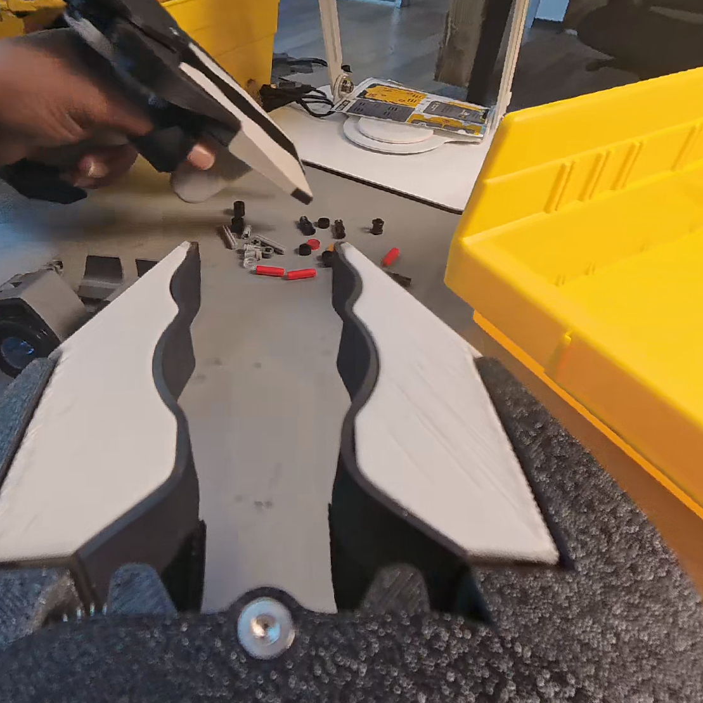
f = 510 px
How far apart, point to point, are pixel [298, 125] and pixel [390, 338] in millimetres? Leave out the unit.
379
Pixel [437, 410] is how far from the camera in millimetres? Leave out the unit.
87
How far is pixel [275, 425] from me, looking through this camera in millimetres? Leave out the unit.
217
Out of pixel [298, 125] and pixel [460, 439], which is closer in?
pixel [460, 439]
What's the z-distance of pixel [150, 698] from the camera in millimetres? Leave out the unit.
48
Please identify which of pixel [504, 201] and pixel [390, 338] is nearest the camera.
pixel [390, 338]
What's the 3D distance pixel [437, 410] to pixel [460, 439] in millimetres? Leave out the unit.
6
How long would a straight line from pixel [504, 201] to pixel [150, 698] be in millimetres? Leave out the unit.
222
